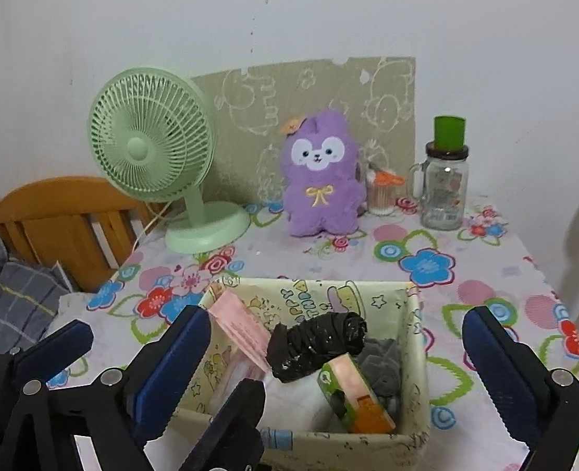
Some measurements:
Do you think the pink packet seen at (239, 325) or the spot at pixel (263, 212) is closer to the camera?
pink packet seen at (239, 325)
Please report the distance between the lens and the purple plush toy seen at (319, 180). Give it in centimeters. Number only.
51.1
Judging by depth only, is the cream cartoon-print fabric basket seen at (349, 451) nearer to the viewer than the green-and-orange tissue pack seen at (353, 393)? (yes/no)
yes
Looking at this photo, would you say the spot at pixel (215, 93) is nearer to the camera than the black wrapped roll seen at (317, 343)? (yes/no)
no
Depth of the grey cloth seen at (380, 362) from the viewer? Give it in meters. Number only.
0.239
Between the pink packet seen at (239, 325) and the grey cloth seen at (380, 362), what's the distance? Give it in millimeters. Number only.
133
